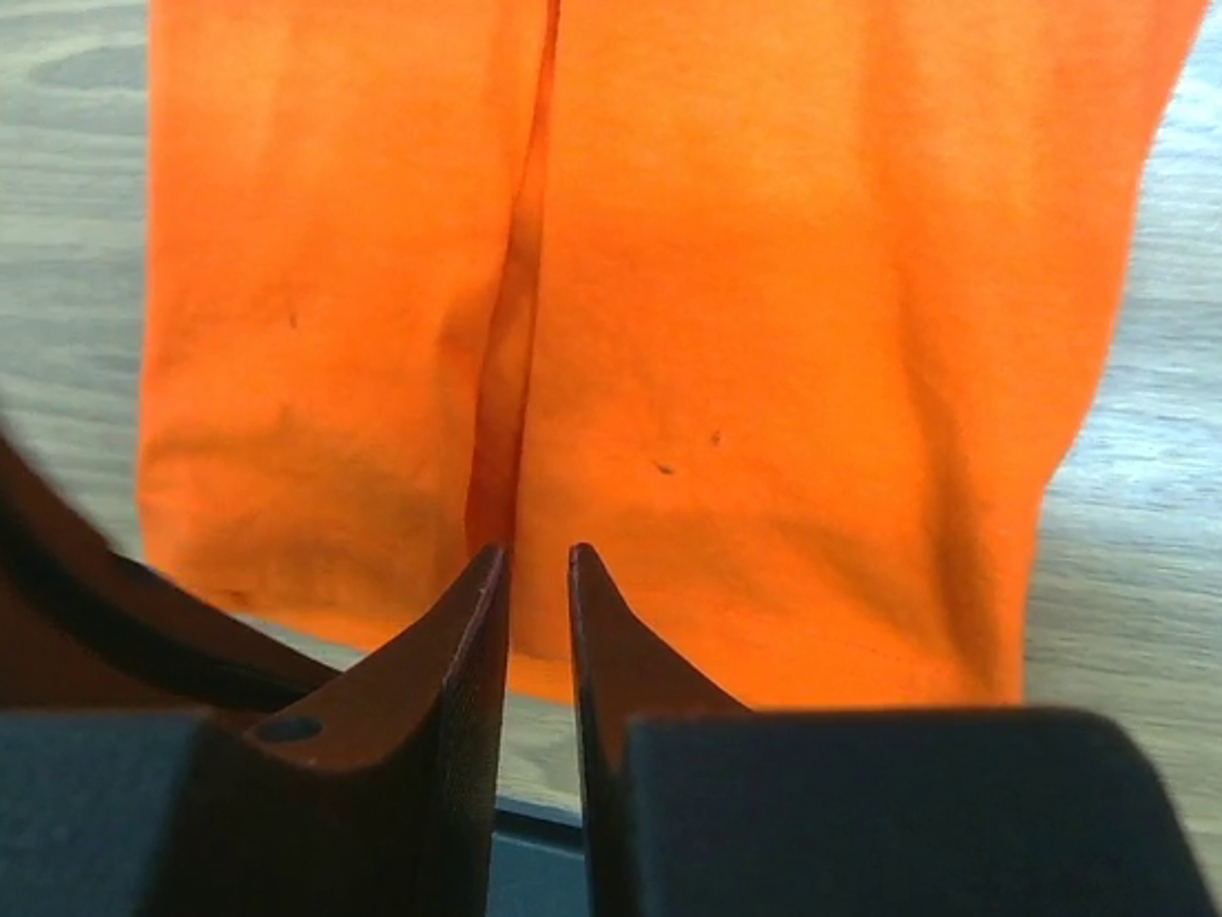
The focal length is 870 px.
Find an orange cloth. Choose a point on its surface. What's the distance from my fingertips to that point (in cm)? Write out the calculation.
Where the fingertips would meet: pixel (535, 567), depth ≈ 14.9 cm
Orange cloth: pixel (689, 246), depth ≈ 17.8 cm
Forward = object depth - fingertip depth = 17.8 - 14.9 = 2.9 cm
Right of the fingertips ≈ 3.0 cm
Down from the fingertips ≈ -6.2 cm
Distance = √(forward² + right² + down²) = √(2.9² + 3.0² + (-6.2)²) = 7.5 cm
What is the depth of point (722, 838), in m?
0.03
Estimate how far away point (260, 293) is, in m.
0.21
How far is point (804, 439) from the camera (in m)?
0.18
